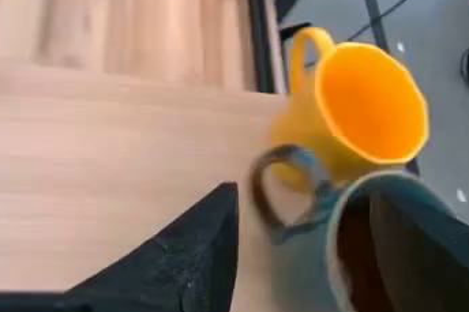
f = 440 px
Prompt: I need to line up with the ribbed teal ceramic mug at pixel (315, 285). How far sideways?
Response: 1.4 cm to the right

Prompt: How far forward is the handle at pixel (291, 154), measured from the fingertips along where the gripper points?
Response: 13.4 cm

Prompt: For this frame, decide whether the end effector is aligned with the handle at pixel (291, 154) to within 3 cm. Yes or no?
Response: no

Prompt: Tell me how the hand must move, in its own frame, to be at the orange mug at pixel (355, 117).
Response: 5.6 cm to the right, 6.3 cm down, 22.8 cm forward

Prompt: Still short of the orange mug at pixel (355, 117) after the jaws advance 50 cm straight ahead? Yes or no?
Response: no

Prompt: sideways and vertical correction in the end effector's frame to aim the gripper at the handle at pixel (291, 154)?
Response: 0.2 cm to the right, 5.1 cm down

